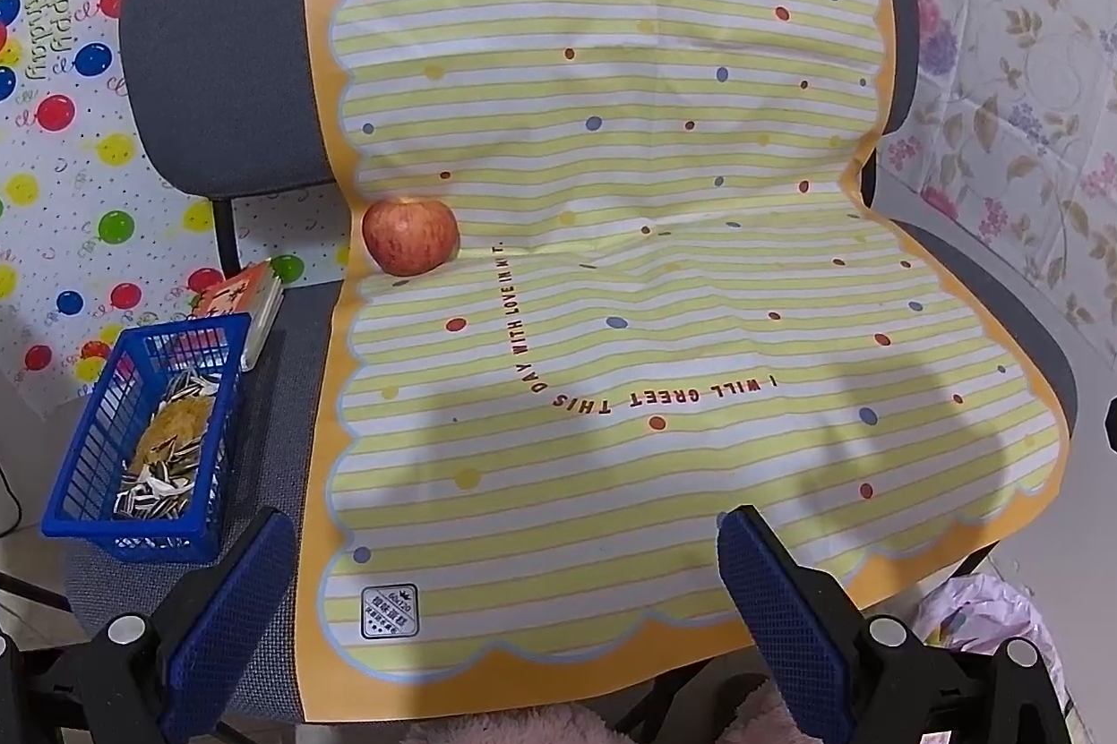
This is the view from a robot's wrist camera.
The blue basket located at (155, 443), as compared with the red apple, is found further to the left in the image.
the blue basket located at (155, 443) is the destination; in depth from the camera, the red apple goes closer
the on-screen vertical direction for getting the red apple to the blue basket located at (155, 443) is down
